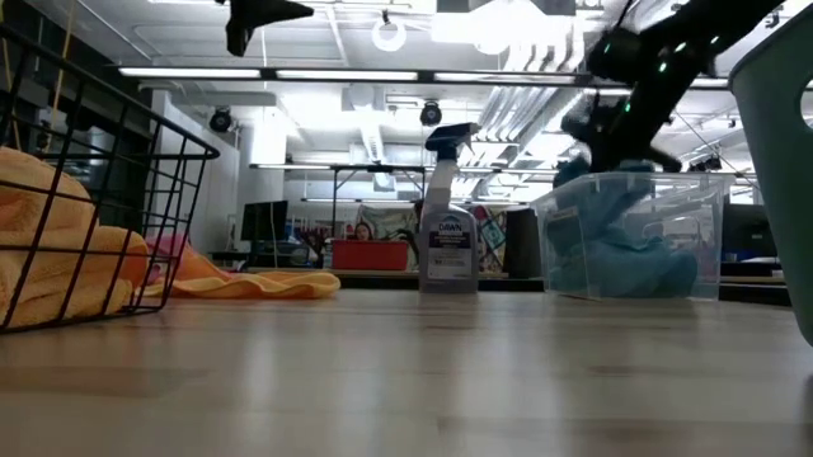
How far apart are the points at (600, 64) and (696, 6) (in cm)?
12.1
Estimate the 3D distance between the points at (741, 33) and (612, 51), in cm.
13.9
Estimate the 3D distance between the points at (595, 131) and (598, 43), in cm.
13.7
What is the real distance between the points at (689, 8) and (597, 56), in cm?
11.4
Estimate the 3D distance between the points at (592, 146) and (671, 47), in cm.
16.4
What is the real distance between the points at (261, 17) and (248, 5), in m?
0.02
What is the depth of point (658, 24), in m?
0.50
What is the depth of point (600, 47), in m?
0.57
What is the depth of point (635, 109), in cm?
53.6
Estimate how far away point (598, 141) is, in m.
0.54
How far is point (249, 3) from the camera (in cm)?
48.7
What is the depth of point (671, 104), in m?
0.52
